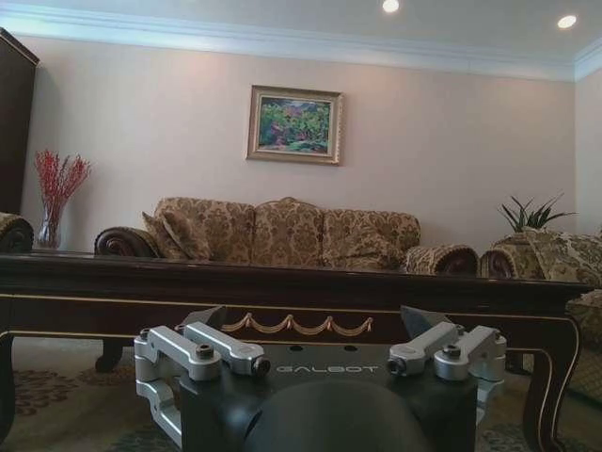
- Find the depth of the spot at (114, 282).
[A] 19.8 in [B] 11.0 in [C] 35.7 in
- C
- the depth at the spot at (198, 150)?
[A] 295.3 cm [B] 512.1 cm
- A
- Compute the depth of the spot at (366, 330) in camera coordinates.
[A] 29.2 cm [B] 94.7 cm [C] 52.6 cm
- B
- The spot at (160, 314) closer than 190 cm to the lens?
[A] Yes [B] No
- A
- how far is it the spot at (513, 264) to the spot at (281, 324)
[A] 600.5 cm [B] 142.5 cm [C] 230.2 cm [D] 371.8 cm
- B
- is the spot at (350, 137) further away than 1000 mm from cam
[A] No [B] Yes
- B
